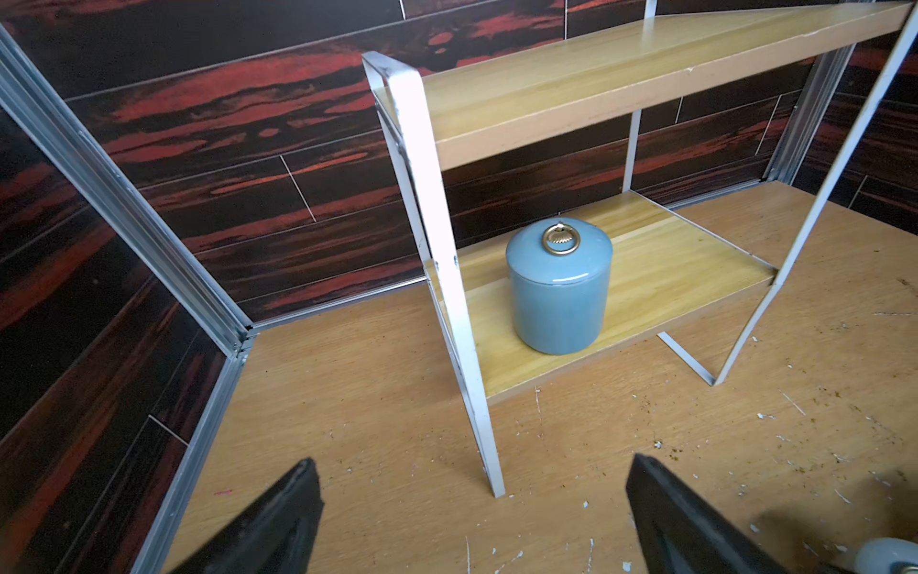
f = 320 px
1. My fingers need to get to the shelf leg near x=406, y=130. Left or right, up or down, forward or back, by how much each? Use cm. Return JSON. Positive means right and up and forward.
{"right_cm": -2.4, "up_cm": 8.4, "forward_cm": 7.1}
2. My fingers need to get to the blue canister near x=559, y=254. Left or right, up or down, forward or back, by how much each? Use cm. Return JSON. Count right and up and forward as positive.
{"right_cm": 5.8, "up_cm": 1.3, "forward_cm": 13.5}
